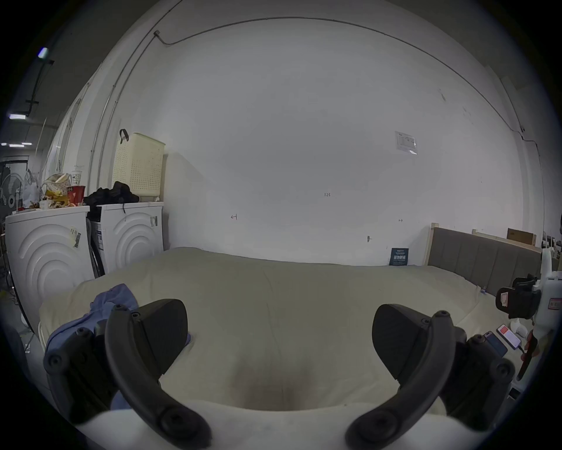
Is point <337, 345> nearer to the point the photo was taken from than point <327, 277>? True or false? true
what depth is point <396, 159> at 1000 mm
Find the depth of point <354, 226>. 1088 mm
Point <187, 113> closer than 3000 mm to the lens? True or false? true
Give the depth of point <172, 179> relative to the camera. 1173 mm
Need depth of point <235, 114> from the camera. 1068 mm
Please compute the straight-line distance between point <235, 114> and point <187, 113>. 500 mm
